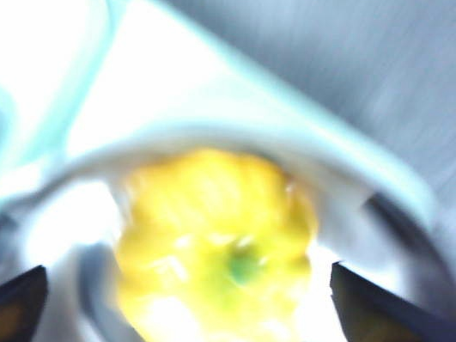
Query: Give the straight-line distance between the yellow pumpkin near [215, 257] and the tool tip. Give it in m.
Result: 0.02
